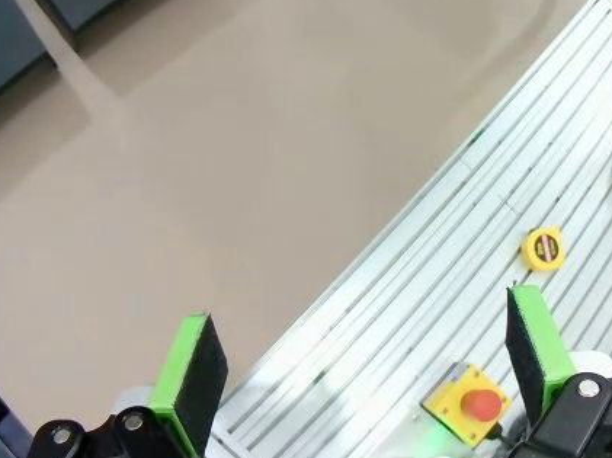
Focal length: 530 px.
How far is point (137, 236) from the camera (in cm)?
48.0
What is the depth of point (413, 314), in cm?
64.6
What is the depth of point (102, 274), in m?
0.460
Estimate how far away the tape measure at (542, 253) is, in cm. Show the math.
Actual size ≈ 6.0 cm
Endpoints: (542, 227), (542, 271)
Size in the image = 271 - 227 = 44 px
Distance = focal length × actual size / size in the image = 530 × 6.0 / 44 = 72.3 cm
